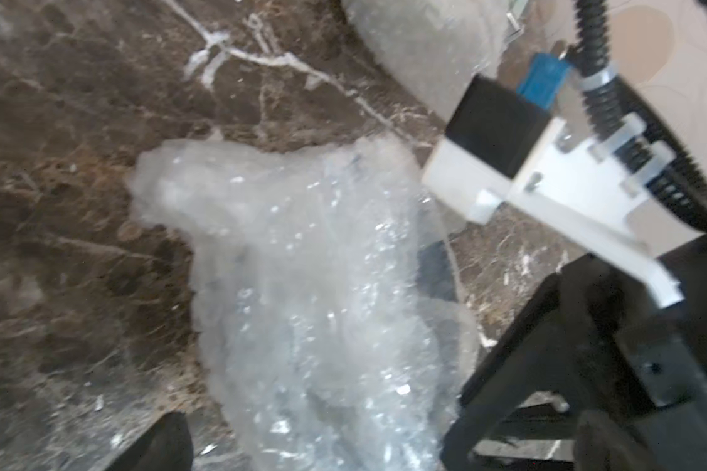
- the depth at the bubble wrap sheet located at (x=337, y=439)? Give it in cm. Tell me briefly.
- That's 14.3 cm.
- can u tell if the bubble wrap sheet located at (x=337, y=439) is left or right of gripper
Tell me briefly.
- The bubble wrap sheet located at (x=337, y=439)? left.
